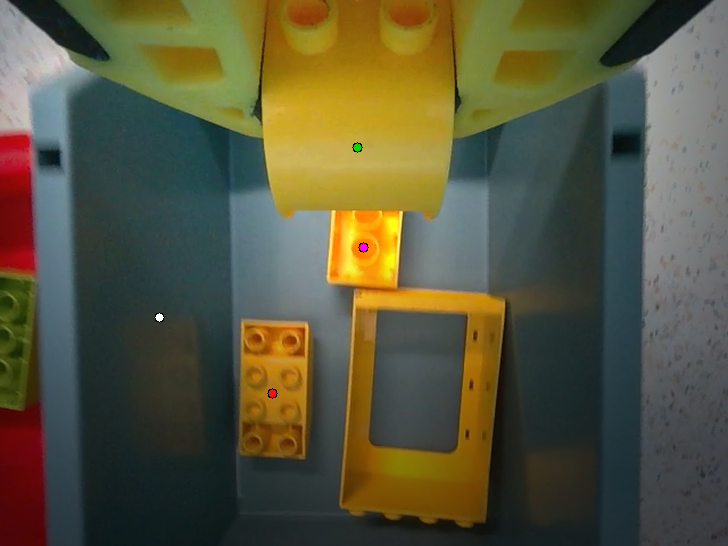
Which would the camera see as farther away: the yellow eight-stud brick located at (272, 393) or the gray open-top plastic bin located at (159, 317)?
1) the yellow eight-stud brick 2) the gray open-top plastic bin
1

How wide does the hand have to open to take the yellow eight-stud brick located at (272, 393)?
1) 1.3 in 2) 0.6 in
1

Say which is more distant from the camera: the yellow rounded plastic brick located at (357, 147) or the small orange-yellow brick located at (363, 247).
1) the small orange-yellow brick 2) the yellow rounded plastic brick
1

